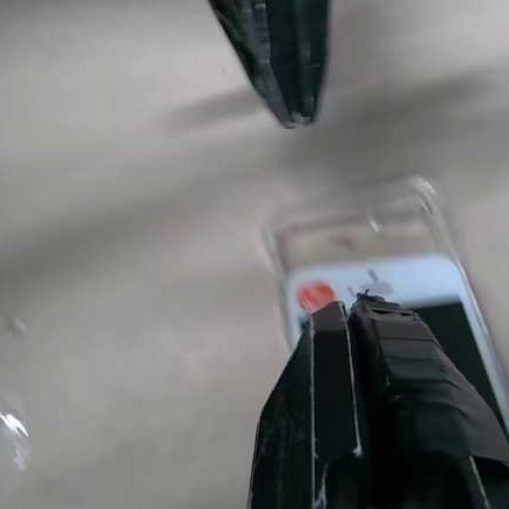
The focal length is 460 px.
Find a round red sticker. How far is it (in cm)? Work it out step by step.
Pixel: (314, 295)
Edges: (297, 302), (329, 286)
Size in the image = sqrt((329 - 297)**2 + (302 - 286)**2) = 36 px
Real size ~ 1.2 cm
Depth = focal length * real size / size in the image = 460 * 1.2 / 36 = 15.3 cm
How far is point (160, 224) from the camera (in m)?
0.161
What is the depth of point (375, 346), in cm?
7.1
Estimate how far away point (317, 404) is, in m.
0.062
